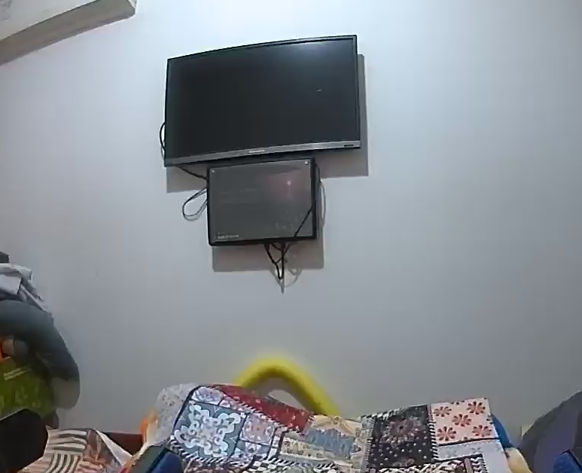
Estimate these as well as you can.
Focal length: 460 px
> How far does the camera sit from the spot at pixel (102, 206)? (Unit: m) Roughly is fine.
1.8
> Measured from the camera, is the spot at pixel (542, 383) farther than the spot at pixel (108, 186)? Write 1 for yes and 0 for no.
0
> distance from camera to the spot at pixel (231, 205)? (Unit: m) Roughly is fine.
1.7
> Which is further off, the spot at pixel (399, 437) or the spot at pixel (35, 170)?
spot at pixel (35, 170)
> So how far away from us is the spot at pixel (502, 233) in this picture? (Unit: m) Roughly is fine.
1.6
